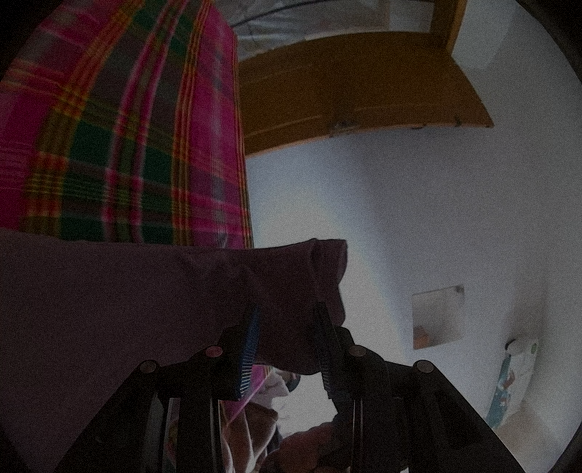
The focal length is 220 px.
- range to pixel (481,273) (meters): 1.17
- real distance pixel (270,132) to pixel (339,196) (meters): 0.60
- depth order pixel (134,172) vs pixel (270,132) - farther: pixel (270,132)
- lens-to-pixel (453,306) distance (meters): 1.28
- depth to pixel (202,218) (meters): 0.22
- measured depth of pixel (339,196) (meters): 1.41
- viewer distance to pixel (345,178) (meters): 1.39
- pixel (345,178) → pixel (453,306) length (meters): 1.22
